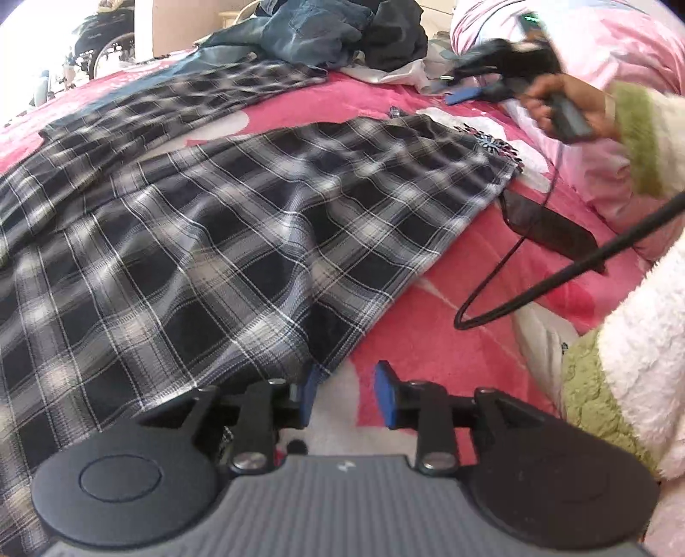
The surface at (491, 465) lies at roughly 5.4 centimetres from the camera.
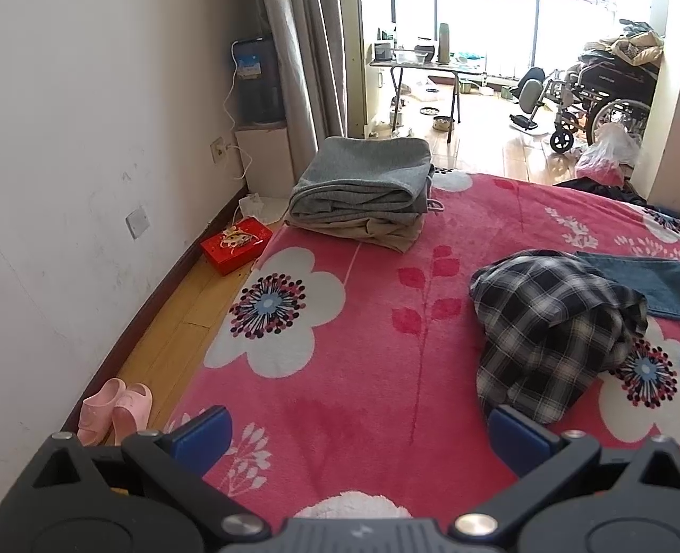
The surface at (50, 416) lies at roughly 85.9 centimetres from the camera.
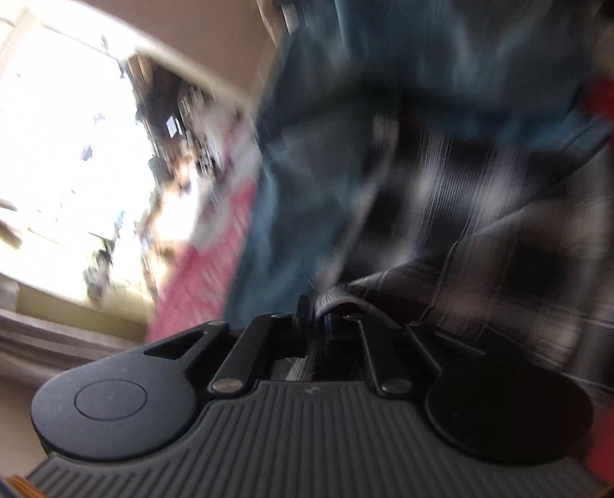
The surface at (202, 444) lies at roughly 4.1 centimetres from the camera.
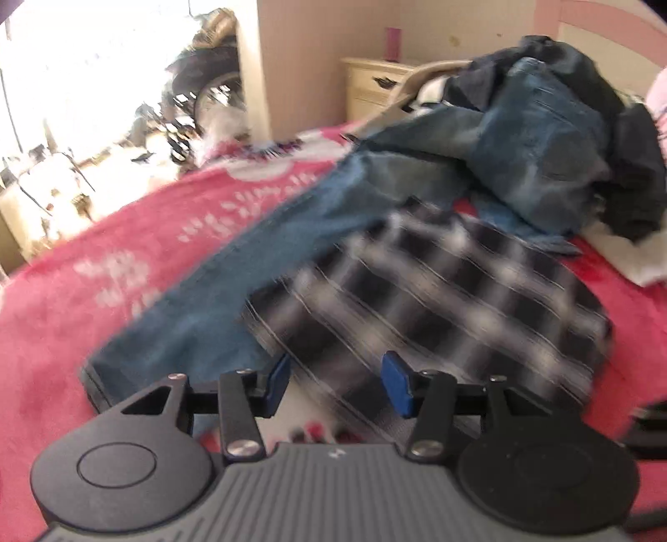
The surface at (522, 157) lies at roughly 32.1 centimetres from the camera.
